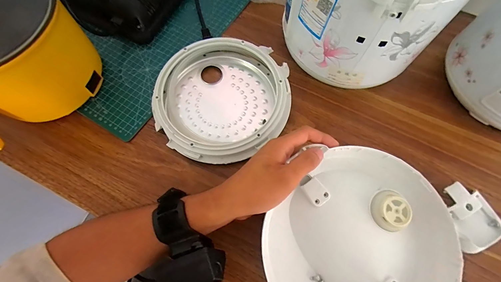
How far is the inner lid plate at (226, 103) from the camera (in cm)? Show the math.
Opposite edges: (151, 100), (290, 100)
True size: about 20.5 cm
Size in pixels = 290 - 151 = 139 px
Focal length: about 240 px
Distance from the camera = focal length * true size / size in pixels = 240 * 20.5 / 139 = 35.4 cm
